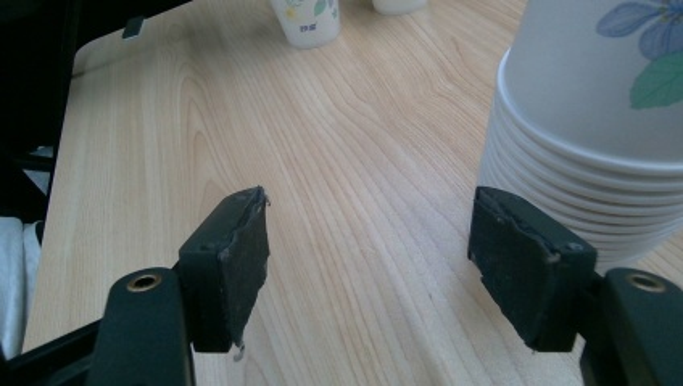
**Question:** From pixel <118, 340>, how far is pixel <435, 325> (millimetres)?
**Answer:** 142 millimeters

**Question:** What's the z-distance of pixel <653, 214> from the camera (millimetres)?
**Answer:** 103 millimeters

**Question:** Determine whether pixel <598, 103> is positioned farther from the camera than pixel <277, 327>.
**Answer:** no

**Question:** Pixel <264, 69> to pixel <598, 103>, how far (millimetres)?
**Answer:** 284 millimeters

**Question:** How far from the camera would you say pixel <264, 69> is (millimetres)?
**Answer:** 319 millimeters

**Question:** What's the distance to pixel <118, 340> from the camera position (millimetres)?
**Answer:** 54 millimeters

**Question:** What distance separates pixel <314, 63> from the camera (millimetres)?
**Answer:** 310 millimeters

